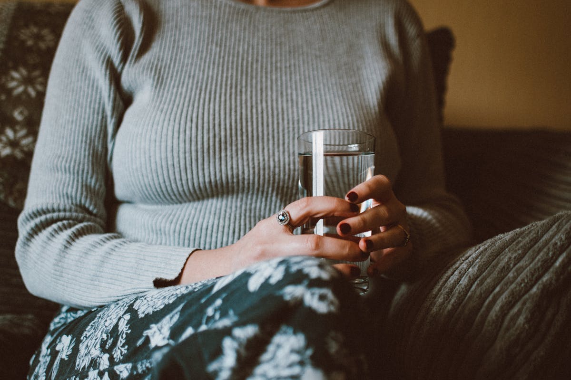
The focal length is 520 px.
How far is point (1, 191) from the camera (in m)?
0.623
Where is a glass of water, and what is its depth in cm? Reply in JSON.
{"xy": [335, 177], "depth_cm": 45.3}
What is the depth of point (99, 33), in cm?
60.0
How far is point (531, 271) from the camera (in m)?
0.379
